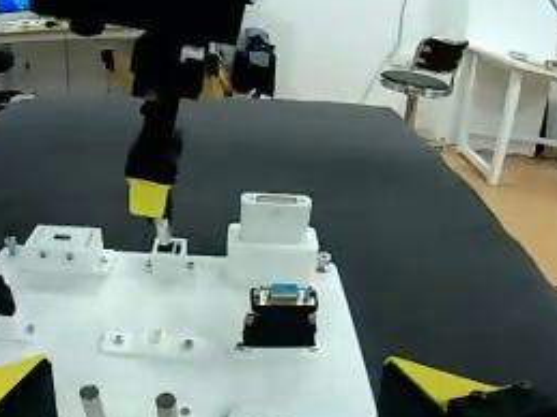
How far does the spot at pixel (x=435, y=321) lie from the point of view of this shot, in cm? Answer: roughly 28.7 cm
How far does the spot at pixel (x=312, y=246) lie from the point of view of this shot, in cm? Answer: roughly 29.3 cm
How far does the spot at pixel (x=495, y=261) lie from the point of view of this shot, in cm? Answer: roughly 36.3 cm
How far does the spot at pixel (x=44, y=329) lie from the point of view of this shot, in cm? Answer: roughly 23.7 cm
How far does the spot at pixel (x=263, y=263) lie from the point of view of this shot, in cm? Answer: roughly 29.5 cm
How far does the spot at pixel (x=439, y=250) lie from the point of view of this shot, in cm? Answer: roughly 37.1 cm
